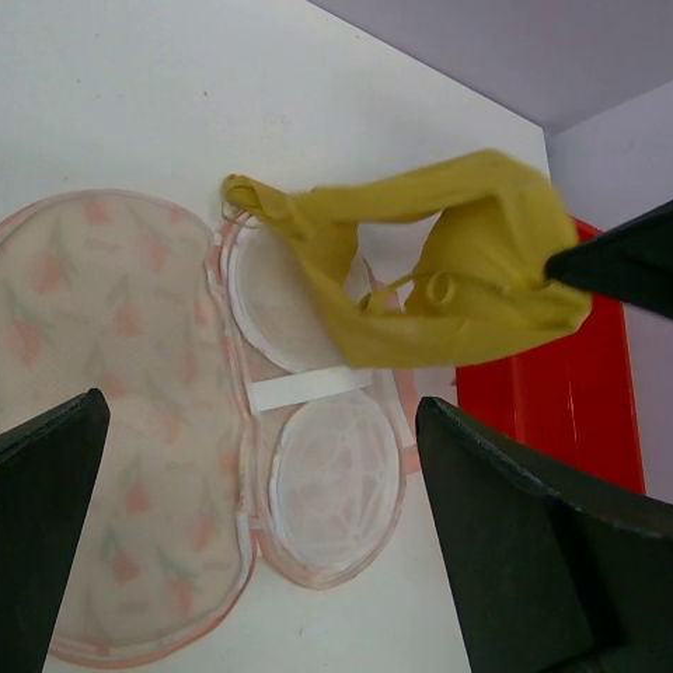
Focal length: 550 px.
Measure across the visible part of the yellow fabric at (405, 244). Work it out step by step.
Actual size ≈ 13.3 cm
Edges: (399, 176), (418, 367)
Apparent size = √((418 - 399)² + (367 - 176)²) = 192 px
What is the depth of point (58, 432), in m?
0.119
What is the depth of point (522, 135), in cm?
79.5
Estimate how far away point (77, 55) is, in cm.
39.0
